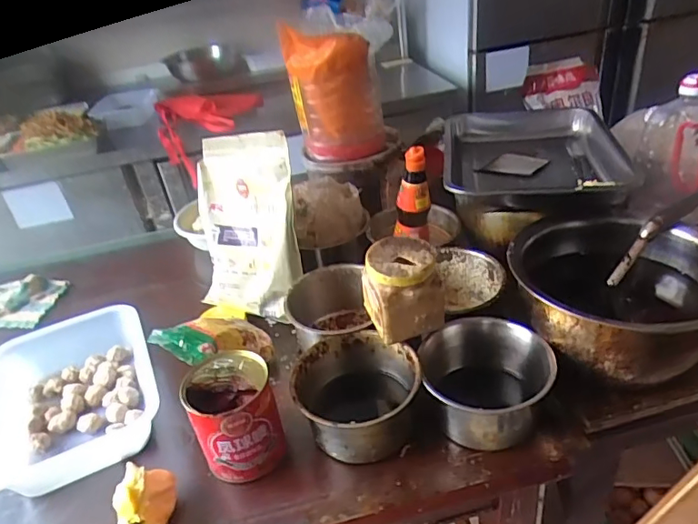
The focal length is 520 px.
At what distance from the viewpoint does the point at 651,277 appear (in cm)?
74.6

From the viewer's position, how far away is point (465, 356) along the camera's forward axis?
0.692 metres

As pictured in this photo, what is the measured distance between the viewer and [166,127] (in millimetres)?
1664

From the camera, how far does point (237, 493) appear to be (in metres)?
0.613

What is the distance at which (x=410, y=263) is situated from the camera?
62.0 centimetres

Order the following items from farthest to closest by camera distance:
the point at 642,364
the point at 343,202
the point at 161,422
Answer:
the point at 343,202 > the point at 161,422 > the point at 642,364

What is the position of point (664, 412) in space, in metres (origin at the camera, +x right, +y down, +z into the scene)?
(0.384, 0.183, 0.635)

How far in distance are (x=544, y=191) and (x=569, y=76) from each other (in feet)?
1.531

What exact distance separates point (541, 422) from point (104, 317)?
2.151ft

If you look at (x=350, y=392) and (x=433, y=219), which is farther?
(x=433, y=219)

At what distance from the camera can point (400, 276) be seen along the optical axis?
0.601 m

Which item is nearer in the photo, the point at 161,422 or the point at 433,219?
the point at 161,422

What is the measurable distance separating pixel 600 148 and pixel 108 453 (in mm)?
882

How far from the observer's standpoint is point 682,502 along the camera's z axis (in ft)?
1.035

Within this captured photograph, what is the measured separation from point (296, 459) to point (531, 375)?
0.306 metres

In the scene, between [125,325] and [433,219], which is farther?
[433,219]

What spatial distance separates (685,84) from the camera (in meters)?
0.674

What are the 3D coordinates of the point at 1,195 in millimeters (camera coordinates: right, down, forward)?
(-1044, -201, 1567)

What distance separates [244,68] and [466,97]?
828 mm

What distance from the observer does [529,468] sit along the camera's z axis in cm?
59.9

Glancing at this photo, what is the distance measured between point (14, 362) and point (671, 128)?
0.982 m

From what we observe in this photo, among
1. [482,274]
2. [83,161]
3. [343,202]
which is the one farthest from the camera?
[83,161]

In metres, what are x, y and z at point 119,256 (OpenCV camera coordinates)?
(-0.542, -0.012, 1.234)
